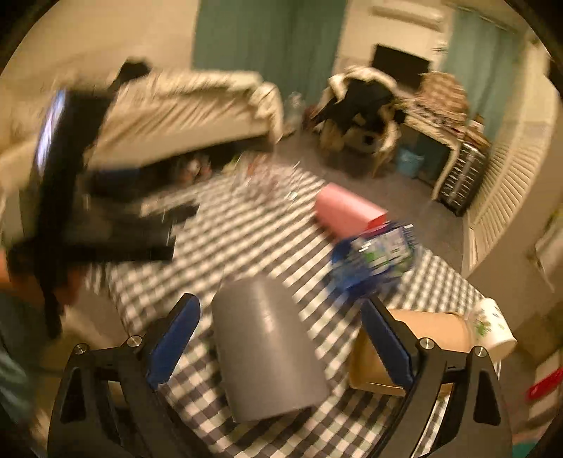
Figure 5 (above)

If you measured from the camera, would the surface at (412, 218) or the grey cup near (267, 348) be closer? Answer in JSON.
{"result": "grey cup near (267, 348)"}
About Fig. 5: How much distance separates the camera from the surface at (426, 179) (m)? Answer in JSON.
{"result_m": 2.01}
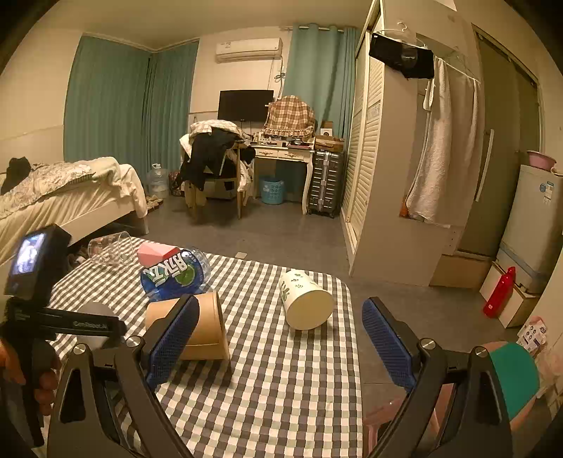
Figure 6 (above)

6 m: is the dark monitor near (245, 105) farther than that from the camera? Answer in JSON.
{"result": false}
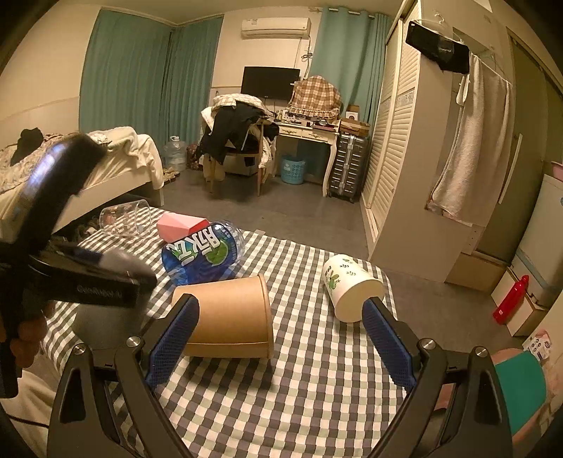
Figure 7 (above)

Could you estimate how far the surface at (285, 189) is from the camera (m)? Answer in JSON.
{"result_m": 2.33}
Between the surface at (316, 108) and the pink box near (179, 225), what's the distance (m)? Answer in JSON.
{"result_m": 2.34}
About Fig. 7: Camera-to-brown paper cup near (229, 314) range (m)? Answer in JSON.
{"result_m": 0.17}
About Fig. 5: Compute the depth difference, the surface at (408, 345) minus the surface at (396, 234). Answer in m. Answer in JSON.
{"result_m": -0.15}
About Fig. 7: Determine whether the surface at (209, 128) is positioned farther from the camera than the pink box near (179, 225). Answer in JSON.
{"result": true}
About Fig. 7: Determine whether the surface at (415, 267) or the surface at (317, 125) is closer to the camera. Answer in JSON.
{"result": "surface at (415, 267)"}
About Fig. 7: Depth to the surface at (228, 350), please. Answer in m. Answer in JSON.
{"result_m": 0.17}
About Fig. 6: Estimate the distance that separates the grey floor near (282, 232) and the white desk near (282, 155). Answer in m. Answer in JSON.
{"result_m": 0.85}
